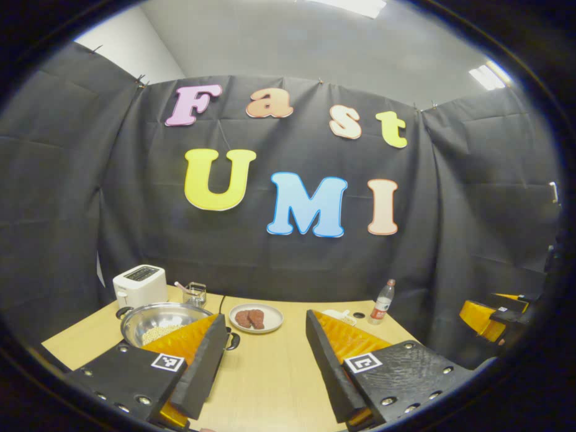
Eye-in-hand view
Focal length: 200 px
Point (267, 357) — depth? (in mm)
443 mm
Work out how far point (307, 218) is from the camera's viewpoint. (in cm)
95.2 cm
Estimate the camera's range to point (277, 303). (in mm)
888 mm
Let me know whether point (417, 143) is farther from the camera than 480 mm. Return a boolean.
true
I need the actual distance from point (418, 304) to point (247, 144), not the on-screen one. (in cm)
156.6 cm
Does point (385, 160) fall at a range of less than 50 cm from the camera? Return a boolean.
false
